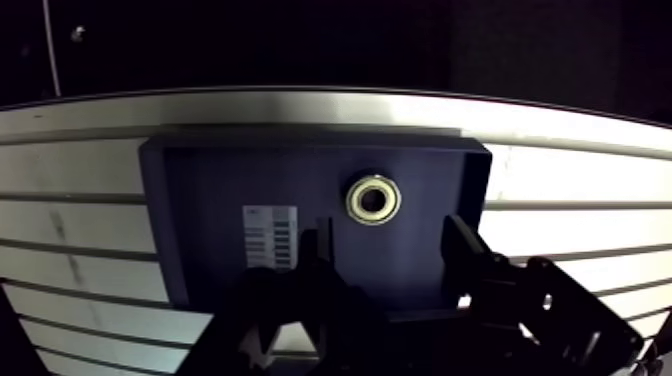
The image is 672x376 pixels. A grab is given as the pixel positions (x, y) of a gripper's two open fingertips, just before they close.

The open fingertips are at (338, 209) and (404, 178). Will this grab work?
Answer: Yes

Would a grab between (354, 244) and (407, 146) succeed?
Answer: No

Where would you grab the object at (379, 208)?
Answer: [[330, 207], [412, 182]]

